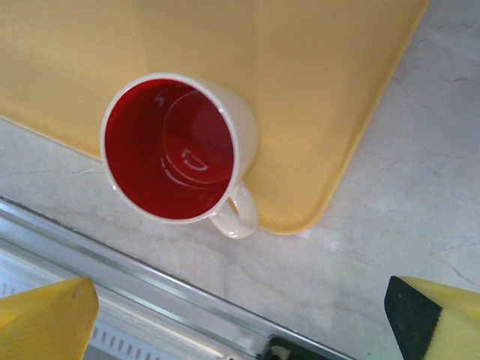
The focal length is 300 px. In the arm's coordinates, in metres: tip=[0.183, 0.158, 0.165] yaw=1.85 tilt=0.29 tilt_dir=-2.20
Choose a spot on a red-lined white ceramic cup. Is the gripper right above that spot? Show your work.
Red-lined white ceramic cup: at (178, 136)
Where the gripper would land: (273, 181)
Error right in the image: about -0.077 m
Error up in the image: about 0.037 m
Image right, in the arm's axes = (cos(yaw), sin(yaw)) = (cos(1.85), sin(1.85)) = (-0.276, 0.961)
Image up, in the arm's axes = (-sin(yaw), cos(yaw)) = (-0.961, -0.276)
Move = error right * image right + error up * image up = -0.077 * (-0.276, 0.961) + 0.037 * (-0.961, -0.276) = (-0.014, -0.084) m
New position = tip + move = (0.183, 0.158) + (-0.014, -0.084) = (0.169, 0.074) m
Distance to move = sqrt((-0.014)^2 + (-0.084)^2) = 0.085 m
Lined up (within 0.02 m)? 0.085 >= 0.02, so no
